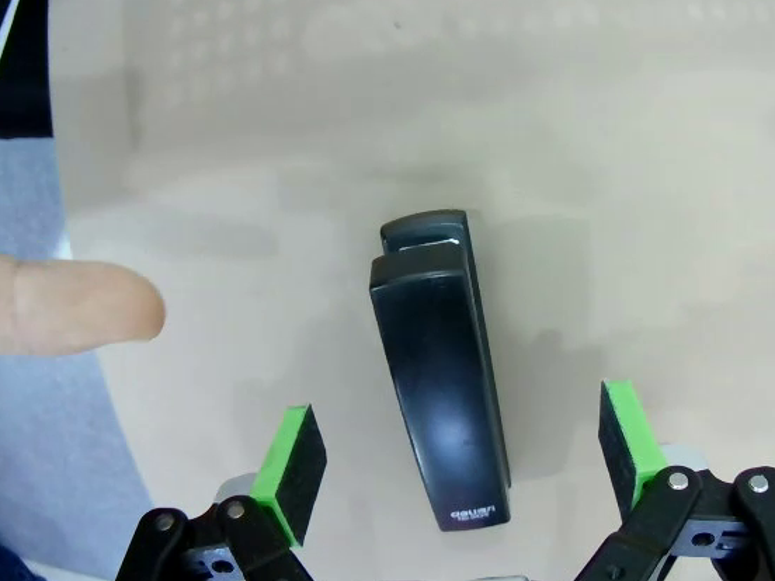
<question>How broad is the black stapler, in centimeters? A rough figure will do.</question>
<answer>3 centimetres</answer>
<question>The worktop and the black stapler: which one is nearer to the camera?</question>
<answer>The black stapler</answer>
